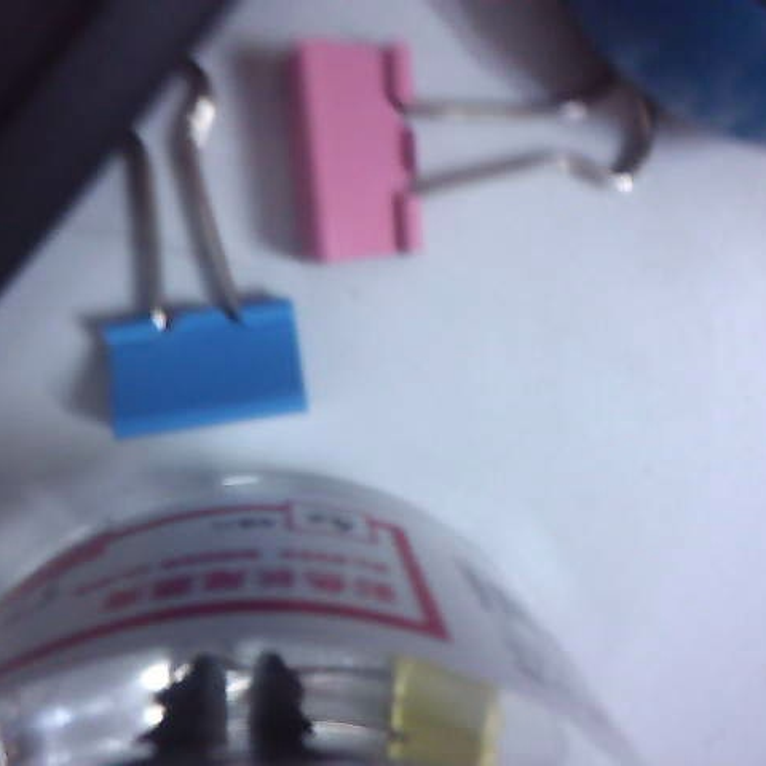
The TCP must translate sideways to align with the blue clip @ (208, 364), by 0.2 inches to the left.
The gripper is lined up with the pink clip @ (348, 153) once it moves 0.5 inches to the right and 2.4 inches up.
Projected onto the approach axis, the distance from the fingertips to the blue clip @ (208, 364) comes to 0.7 inches.
Aiming the end effector at the blue clip @ (208, 364) requires, in the camera image, a move up.
In the gripper's forward direction, the gap from the tips to the pink clip @ (348, 153) measures 1.0 inches.
